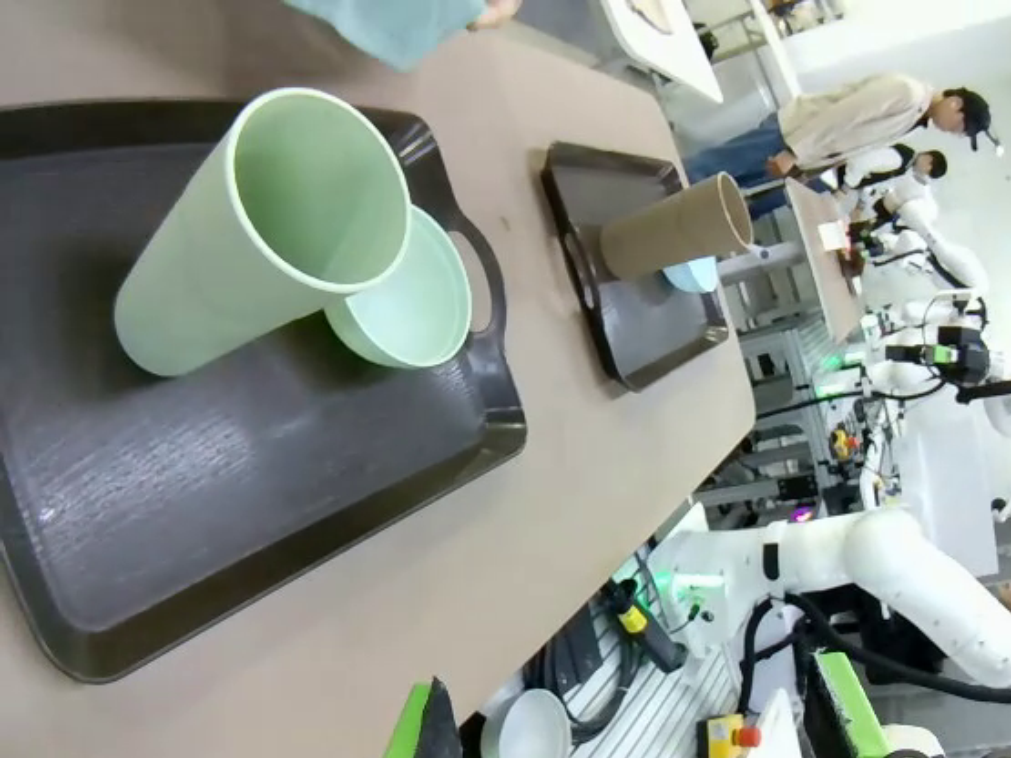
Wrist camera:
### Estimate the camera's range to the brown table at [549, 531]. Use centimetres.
58 centimetres

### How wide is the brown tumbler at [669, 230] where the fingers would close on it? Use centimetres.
7 centimetres

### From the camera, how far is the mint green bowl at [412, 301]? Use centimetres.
44 centimetres

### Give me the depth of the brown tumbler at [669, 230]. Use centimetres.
68 centimetres

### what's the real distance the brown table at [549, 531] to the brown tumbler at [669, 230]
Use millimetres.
344 millimetres

